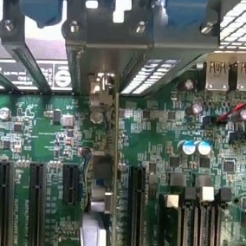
- How far is the point at (138, 43) from where the picture was taken? Use a full sentence.
- Measured from the camera, the point at (138, 43) is 109 mm away.
- What's the camera depth reading for the point at (6, 80)? Use a full sentence.
- The camera sees the point at (6, 80) at a depth of 176 mm.
- Which one's nearer, the point at (164, 157) or the point at (26, 76)? Use a full sentence.
- From the camera's viewpoint, the closer of the point at (164, 157) and the point at (26, 76) is the point at (26, 76).
- Is the point at (88, 24) located more distant from the camera compared to the point at (154, 189)?
- No
- From the camera's point of view, is the point at (213, 44) more than 70 mm away?
- Yes
